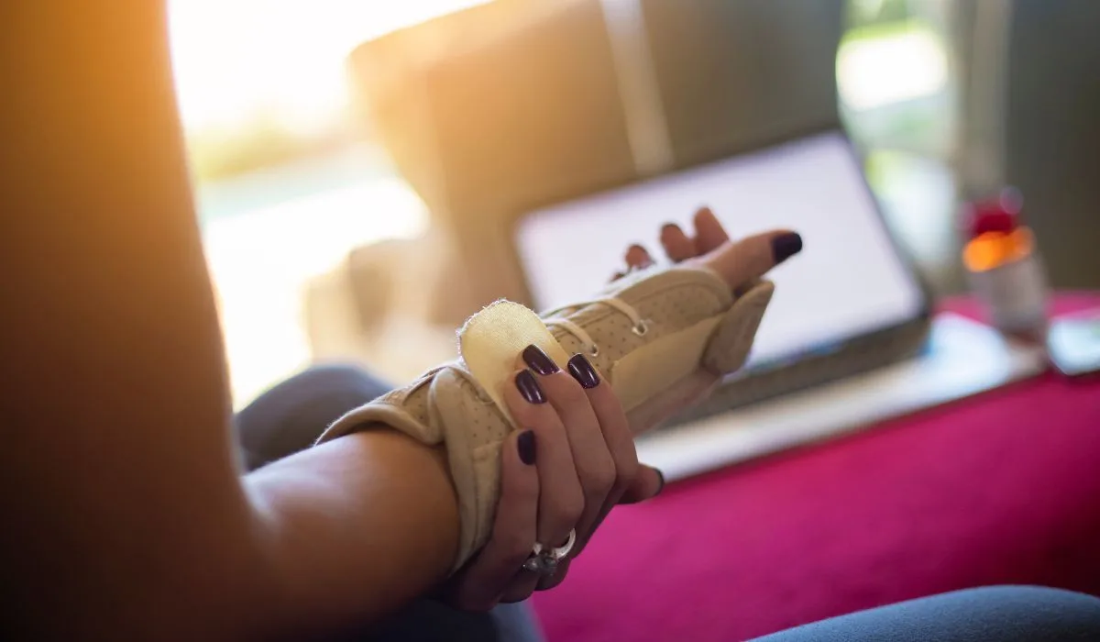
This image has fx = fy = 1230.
What is the true length of the laptop seen at column 750, row 197, not its size in pixels? Use mm. Number only. -> 270
How far does the laptop seen at column 750, row 197 lie from the point of view of this shot? Use mm. Number only. -> 807
